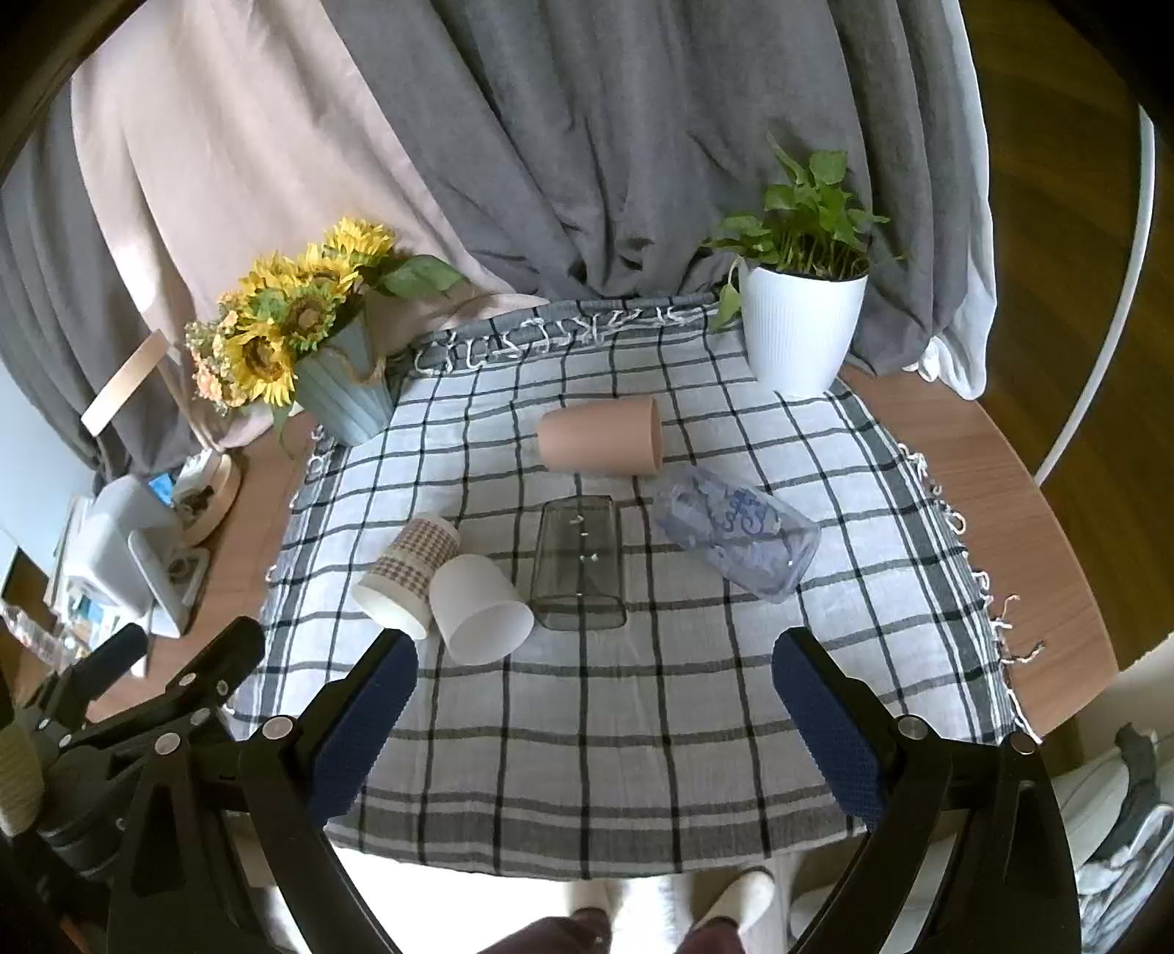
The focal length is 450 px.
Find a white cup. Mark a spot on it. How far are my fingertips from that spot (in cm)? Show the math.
Where the fingertips would meet: pixel (597, 629), depth ≈ 12.9 cm
White cup: pixel (483, 617), depth ≈ 30.1 cm
Forward = object depth − fingertip depth = 30.1 − 12.9 = 17.2 cm
Right of the fingertips ≈ -7.8 cm
Down from the fingertips ≈ 4.2 cm
Straight-line distance = √(forward² + right² + down²) = √(17.2² + (-7.8)² + 4.2²) = 19.3 cm
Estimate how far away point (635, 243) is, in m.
0.49
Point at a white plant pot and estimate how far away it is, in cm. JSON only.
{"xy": [797, 323], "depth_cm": 39.0}
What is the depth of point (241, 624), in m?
0.12
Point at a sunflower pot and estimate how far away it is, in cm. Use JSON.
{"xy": [344, 392], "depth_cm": 47.6}
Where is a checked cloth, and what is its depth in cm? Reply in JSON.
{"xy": [646, 746], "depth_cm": 27.9}
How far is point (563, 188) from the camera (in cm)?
44.1
